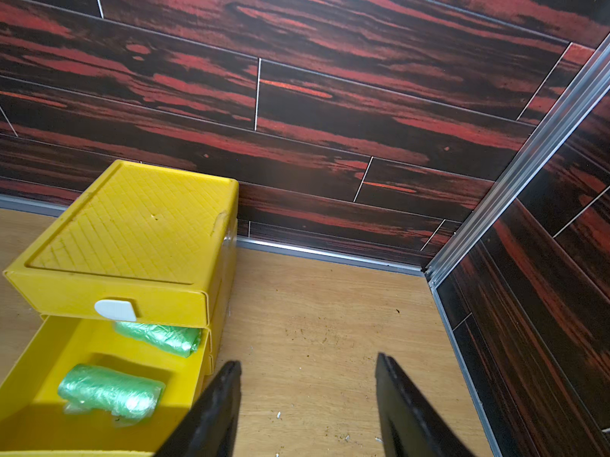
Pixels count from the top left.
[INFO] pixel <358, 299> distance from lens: 58.4 cm
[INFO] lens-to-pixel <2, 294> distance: 43.3 cm
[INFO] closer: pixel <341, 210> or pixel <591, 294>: Pixel <591, 294>
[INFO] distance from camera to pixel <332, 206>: 58.3 cm
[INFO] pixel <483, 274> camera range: 56.1 cm
